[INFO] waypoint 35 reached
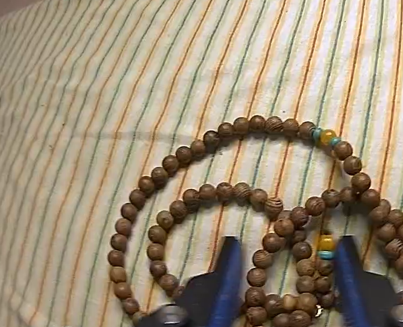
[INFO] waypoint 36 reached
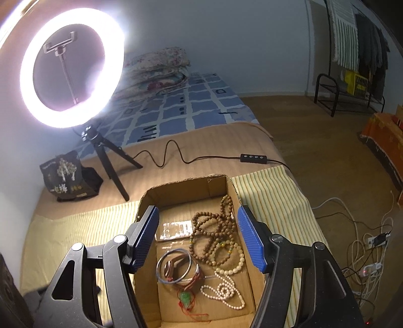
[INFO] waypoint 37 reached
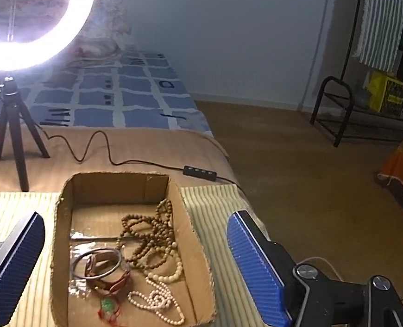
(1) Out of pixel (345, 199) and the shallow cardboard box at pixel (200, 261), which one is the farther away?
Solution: Pixel (345, 199)
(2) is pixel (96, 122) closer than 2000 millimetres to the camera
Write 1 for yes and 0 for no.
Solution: 1
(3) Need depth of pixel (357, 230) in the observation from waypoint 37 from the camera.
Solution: Approx. 1062 millimetres
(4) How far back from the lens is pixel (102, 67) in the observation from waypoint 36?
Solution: Approx. 202 millimetres
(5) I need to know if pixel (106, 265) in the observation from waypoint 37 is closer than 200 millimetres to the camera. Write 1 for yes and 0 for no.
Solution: 0
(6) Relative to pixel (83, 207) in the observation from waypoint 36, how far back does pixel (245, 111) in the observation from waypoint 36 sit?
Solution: Approx. 241 millimetres
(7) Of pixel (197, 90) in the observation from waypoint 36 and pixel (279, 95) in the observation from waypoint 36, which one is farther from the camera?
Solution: Pixel (279, 95) in the observation from waypoint 36
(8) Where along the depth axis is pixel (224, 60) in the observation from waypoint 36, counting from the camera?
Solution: Approx. 1224 millimetres
